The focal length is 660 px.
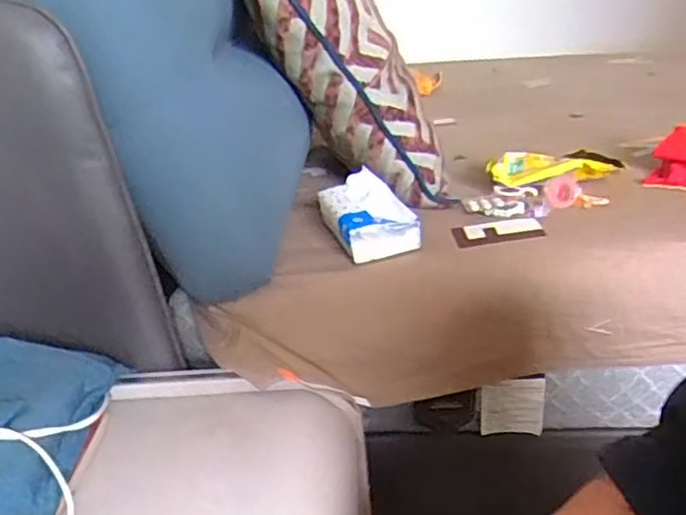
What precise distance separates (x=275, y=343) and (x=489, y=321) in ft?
0.836

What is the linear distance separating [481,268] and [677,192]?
343 mm

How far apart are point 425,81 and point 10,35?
3.471 feet

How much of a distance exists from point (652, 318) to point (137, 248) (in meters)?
0.599

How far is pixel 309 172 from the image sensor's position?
1114mm

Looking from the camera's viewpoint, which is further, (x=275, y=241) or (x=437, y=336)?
(x=275, y=241)

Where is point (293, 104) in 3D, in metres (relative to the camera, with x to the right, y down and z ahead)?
(-0.066, -0.206, 0.891)

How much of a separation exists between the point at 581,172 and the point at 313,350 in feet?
1.497

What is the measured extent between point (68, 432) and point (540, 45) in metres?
1.934

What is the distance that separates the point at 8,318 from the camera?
72.0 cm

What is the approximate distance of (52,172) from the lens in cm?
65.8

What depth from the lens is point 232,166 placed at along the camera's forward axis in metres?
0.900

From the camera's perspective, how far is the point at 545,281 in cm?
77.6

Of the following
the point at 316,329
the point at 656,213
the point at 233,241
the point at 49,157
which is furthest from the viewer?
the point at 233,241

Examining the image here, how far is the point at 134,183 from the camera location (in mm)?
878

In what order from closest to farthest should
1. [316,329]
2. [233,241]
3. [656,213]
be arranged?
1. [316,329]
2. [656,213]
3. [233,241]

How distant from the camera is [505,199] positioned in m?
0.918

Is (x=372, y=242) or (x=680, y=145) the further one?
(x=680, y=145)

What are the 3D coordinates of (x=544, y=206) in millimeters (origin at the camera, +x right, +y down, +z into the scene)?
(267, -67, 874)

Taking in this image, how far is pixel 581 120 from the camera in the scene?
1330 millimetres

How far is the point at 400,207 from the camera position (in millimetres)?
844

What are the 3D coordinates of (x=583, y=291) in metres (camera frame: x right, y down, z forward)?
(0.283, 0.040, 0.776)
